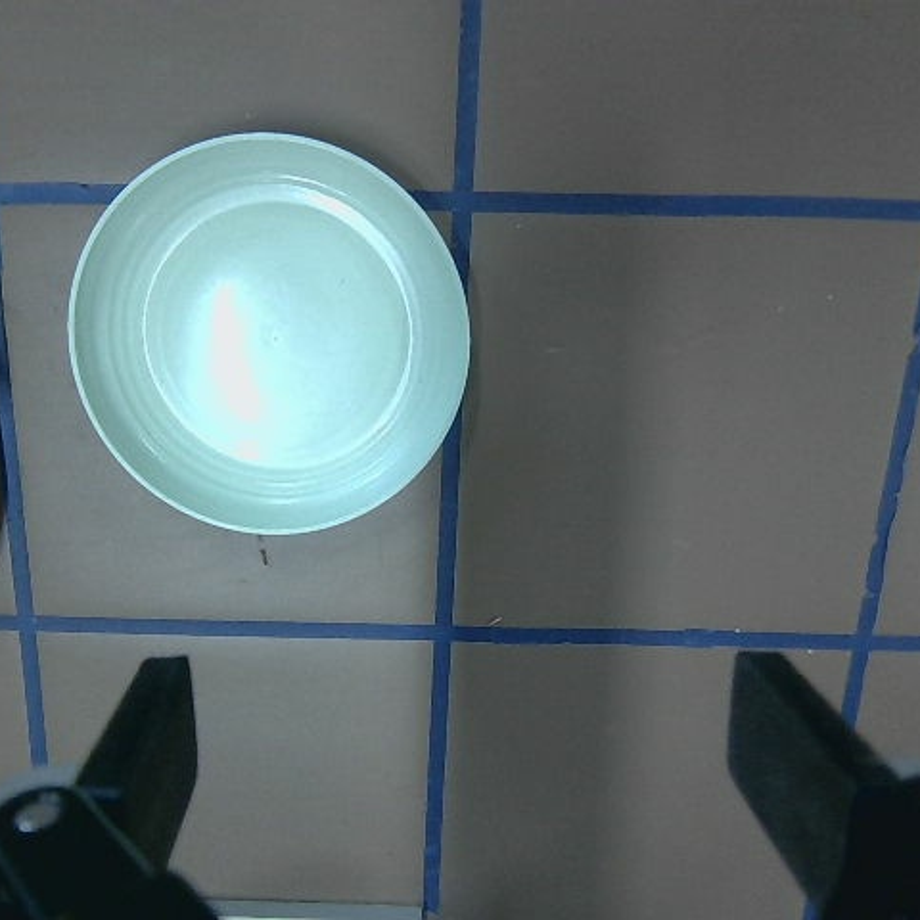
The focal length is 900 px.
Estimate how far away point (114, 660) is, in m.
0.525
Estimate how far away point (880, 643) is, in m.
0.514
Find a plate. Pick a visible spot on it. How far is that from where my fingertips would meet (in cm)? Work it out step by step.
Where the fingertips would meet: pixel (461, 674), depth ≈ 15.9 cm
Plate: pixel (269, 330), depth ≈ 46.2 cm
Ahead = object depth - fingertip depth = 46.2 - 15.9 = 30.3 cm
Right of the fingertips ≈ -7.7 cm
Down from the fingertips ≈ -10.4 cm
Distance = sqrt(ahead^2 + right^2 + down^2) = sqrt(30.3^2 + (-7.7)^2 + (-10.4)^2) = 32.9 cm
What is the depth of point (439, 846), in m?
0.557
